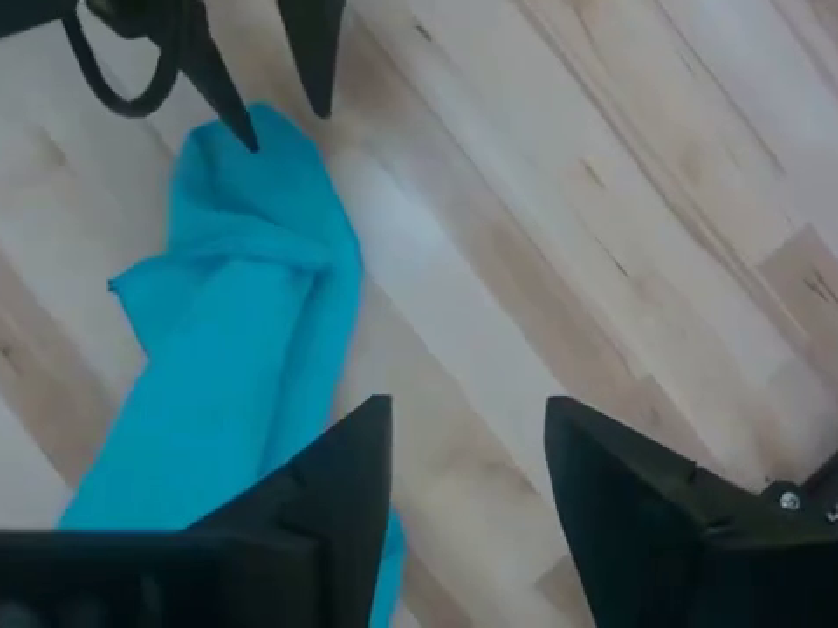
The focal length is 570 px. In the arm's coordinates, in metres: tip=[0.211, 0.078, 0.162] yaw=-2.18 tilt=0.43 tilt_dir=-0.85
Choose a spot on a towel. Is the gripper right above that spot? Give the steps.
Towel: pixel (231, 384)
Spot straight below the gripper: (396, 372)
Error right in the image: about -0.074 m
Error up in the image: about -0.004 m
Image right, in the arm's axes = (cos(yaw), sin(yaw)) = (cos(-2.18), sin(-2.18)) = (-0.572, -0.820)
Image up, in the arm's axes = (-sin(yaw), cos(yaw)) = (0.820, -0.572)
Move = error right * image right + error up * image up = -0.074 * (-0.572, -0.820) + (-0.004) * (0.820, -0.572) = (0.039, 0.063) m
New position = tip + move = (0.211, 0.078) + (0.039, 0.063) = (0.250, 0.141) m
Distance to move = sqrt(0.039^2 + 0.063^2) = 0.074 m
Lined up (within 0.02 m)? 0.074 >= 0.02, so no
